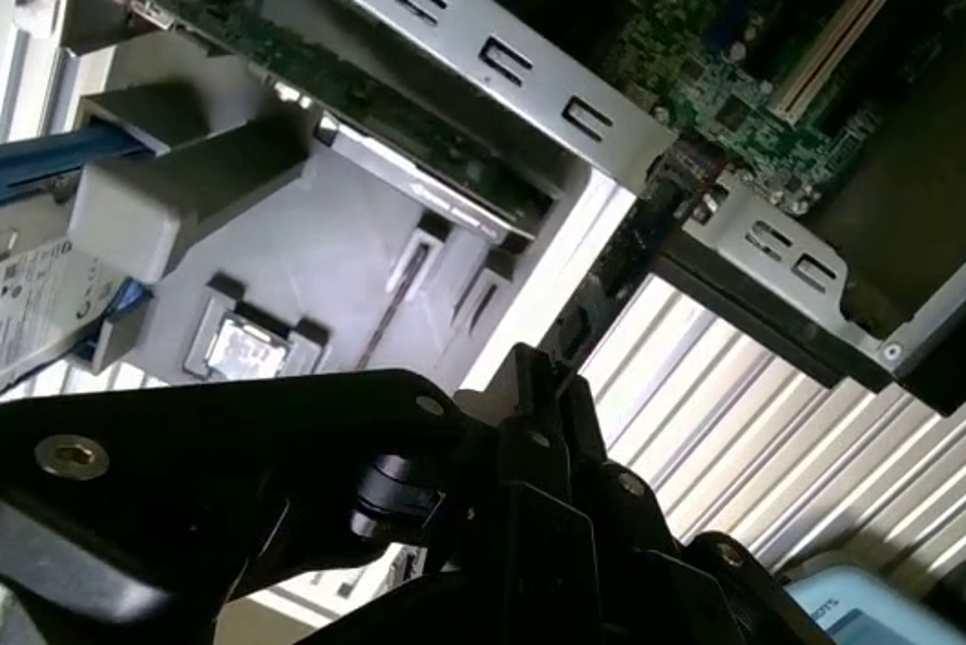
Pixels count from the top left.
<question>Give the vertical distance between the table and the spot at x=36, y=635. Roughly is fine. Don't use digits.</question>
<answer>Thirty centimetres</answer>
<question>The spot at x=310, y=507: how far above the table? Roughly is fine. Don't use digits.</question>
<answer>Twenty-six centimetres</answer>
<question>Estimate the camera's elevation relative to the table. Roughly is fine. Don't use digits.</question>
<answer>Thirty-four centimetres</answer>
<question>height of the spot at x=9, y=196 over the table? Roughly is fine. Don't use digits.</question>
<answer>Eleven centimetres</answer>
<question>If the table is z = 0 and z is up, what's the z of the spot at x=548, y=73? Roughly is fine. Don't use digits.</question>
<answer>Seventeen centimetres</answer>
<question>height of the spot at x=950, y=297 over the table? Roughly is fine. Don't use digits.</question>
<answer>Sixteen centimetres</answer>
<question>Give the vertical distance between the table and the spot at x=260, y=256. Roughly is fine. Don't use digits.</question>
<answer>Zero centimetres</answer>
